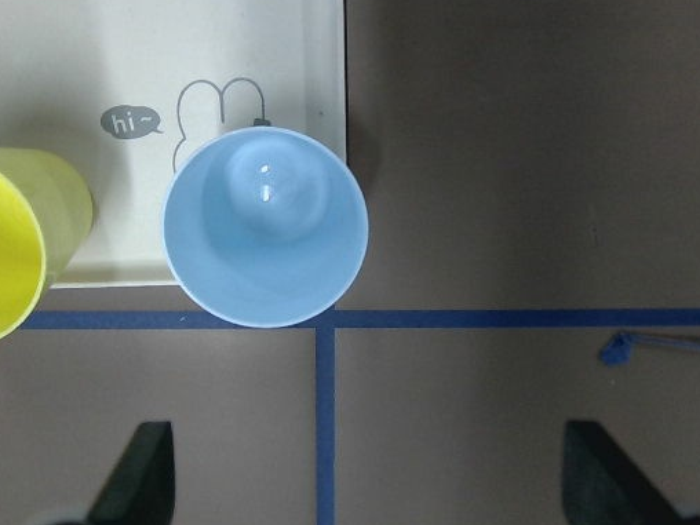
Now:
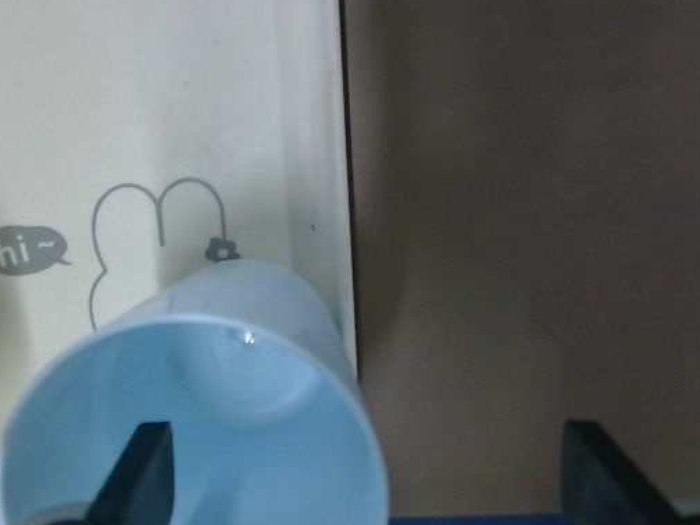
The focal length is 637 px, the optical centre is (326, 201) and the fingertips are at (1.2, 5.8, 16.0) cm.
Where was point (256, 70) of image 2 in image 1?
[288, 8]
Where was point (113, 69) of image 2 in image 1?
[195, 3]
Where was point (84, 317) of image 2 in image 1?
[169, 167]
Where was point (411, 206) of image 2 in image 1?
[385, 102]
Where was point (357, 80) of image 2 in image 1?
[353, 18]
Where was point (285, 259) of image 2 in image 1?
[302, 134]
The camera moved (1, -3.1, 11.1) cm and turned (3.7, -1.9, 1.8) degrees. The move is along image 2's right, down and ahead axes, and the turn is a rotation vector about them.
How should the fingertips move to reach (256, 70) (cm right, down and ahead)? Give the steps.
Same point in image 1: (288, 8)
Lens distortion: small
With the camera's turn undone = (288, 8) rotated by (-3.7, 1.9, -1.8) degrees = (304, 53)
Shift in x = 304 − 256 = 48 px
Pixels from centre = 304 − 326 = -22 px
Depth = (focal length × move right − pixels from centre × move ahead) / shift = (637 × 1 − (-22) × 11.1) / 48 = (637 − (-244.2)) / 48 = 881.2 / 48 = 18.4 cm
Right of the camera = (x − centre x) × depth / focal length = (256 − 326) × 18.4 / 637 = -2.0 cm
Down from the camera = (y − centre y) × depth / focal length = (70 − 201) × 18.4 / 637 = -3.8 cm
From the fingertips = (right, down, depth) − fingertips = (-2.0, -3.8, 18.4) − (1.2, 5.8, 16.0) = (-3.2, -9.6, 2.4) cm
Would the fingertips close on that exact spot? no
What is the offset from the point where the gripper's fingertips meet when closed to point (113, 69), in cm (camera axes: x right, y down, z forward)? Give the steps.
Same point in image 1: (195, 3)
Lens distortion: small
With the camera's turn undone = (195, 3) rotated by (-3.7, 1.9, -1.8) degrees = (214, 52)
Shift in x = 214 − 113 = 101 px
Pixels from centre = 214 − 326 = -112 px
Depth = (focal length × move right − pixels from centre × move ahead) / shift = (637 × 1 − (-112) × 11.1) / 101 = (637 − (-1243.2)) / 101 = 1880.2 / 101 = 18.6 cm
Right of the camera = (x − centre x) × depth / focal length = (113 − 326) × 18.6 / 637 = -6.2 cm
Down from the camera = (y − centre y) × depth / focal length = (69 − 201) × 18.6 / 637 = -3.9 cm
From the fingertips = (right, down, depth) − fingertips = (-6.2, -3.9, 18.6) − (1.2, 5.8, 16.0) = (-7.4, -9.7, 2.6) cm
Would the fingertips close on that exact spot? no
